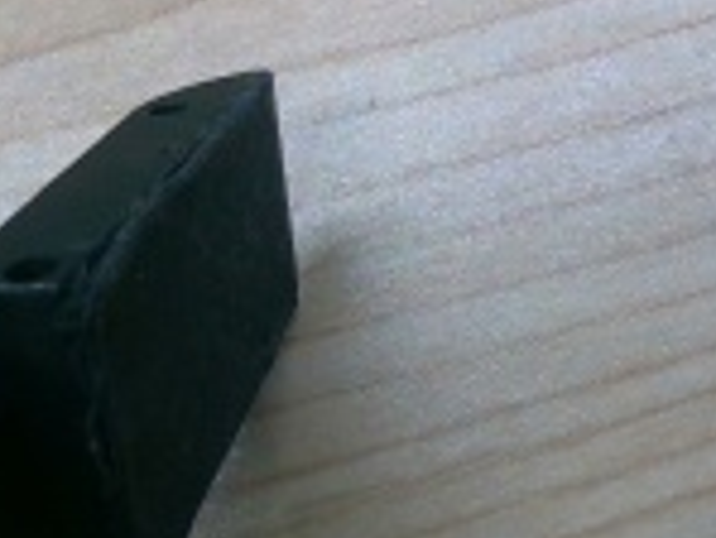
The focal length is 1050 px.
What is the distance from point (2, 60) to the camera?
0.404 feet

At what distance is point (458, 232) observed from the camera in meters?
0.11

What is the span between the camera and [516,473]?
97mm

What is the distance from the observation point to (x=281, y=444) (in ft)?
0.34

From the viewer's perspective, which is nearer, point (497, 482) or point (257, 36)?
point (497, 482)

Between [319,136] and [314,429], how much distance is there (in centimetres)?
3.0

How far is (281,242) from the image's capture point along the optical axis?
0.335 feet

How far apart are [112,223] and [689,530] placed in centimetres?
5.6

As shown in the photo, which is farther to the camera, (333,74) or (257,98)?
(333,74)

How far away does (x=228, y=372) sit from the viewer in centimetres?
8.5

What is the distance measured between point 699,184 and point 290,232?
1.62 inches

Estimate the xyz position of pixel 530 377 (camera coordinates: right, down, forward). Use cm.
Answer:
(1.6, 1.0, 9.9)

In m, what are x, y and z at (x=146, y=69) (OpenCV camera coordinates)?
(-0.022, -0.022, 0.119)

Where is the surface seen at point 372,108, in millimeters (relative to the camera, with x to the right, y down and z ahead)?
(2, -17, 112)

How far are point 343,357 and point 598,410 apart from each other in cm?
2.5

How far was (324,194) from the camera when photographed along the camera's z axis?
4.34 inches

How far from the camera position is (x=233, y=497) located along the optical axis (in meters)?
0.10

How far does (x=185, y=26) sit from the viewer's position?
4.74 inches

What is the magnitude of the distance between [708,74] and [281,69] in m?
0.05

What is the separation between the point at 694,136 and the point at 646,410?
0.03 m
